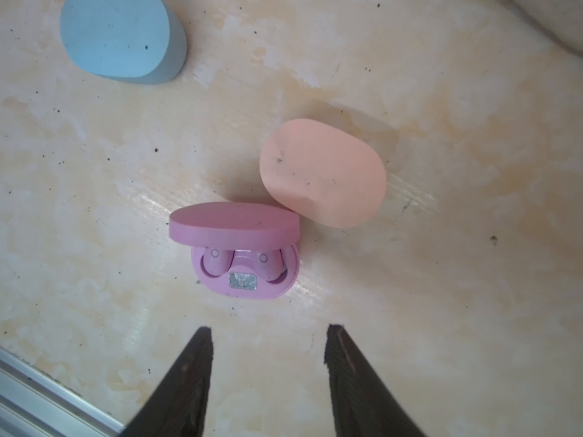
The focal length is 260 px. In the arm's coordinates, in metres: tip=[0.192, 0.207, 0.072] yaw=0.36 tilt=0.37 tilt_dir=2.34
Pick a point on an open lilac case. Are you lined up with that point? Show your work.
Open lilac case: pixel (255, 293)
Spot straight below the gripper: (281, 284)
Gap right in the picture: about -0.014 m
Gap up in the picture: about -0.006 m
Picture right, in the arm's axes = (cos(yaw), sin(yaw)) = (cos(0.36), sin(0.36)) = (0.936, 0.352)
Picture up, in the arm's axes = (-sin(yaw), cos(yaw)) = (-0.352, 0.936)
Move = gap right * picture right + gap up * picture up = -0.014 * (0.936, 0.352) + (-0.006) * (-0.352, 0.936) = (-0.011, -0.011) m
New position = tip + move = (0.192, 0.207) + (-0.011, -0.011) = (0.181, 0.196) m
Distance to move = sqrt((-0.011)^2 + (-0.011)^2) = 0.016 m
Lined up (within 0.02 m)? 0.016 < 0.02, so yes
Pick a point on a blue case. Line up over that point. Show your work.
Blue case: pixel (122, 32)
Spot straight below the gripper: (281, 284)
Gap right in the picture: about -0.079 m
Gap up in the picture: about 0.117 m
Picture right, in the arm's axes = (cos(yaw), sin(yaw)) = (cos(0.36), sin(0.36)) = (0.936, 0.352)
Picture up, in the arm's axes = (-sin(yaw), cos(yaw)) = (-0.352, 0.936)
Move = gap right * picture right + gap up * picture up = -0.079 * (0.936, 0.352) + 0.117 * (-0.352, 0.936) = (-0.115, 0.082) m
New position = tip + move = (0.192, 0.207) + (-0.115, 0.082) = (0.077, 0.289) m
Distance to move = sqrt((-0.115)^2 + 0.082^2) = 0.141 m
Lined up before moving (within 0.02 m)? 0.141 >= 0.02, so no
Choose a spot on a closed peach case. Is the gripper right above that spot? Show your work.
Closed peach case: pixel (322, 173)
Spot straight below the gripper: (281, 284)
Gap right in the picture: about 0.019 m
Gap up in the picture: about 0.055 m
Picture right, in the arm's axes = (cos(yaw), sin(yaw)) = (cos(0.36), sin(0.36)) = (0.936, 0.352)
Picture up, in the arm's axes = (-sin(yaw), cos(yaw)) = (-0.352, 0.936)
Move = gap right * picture right + gap up * picture up = 0.019 * (0.936, 0.352) + 0.055 * (-0.352, 0.936) = (-0.002, 0.058) m
New position = tip + move = (0.192, 0.207) + (-0.002, 0.058) = (0.190, 0.265) m
Distance to move = sqrt((-0.002)^2 + 0.058^2) = 0.058 m
Lined up (within 0.02 m)? 0.058 >= 0.02, so no
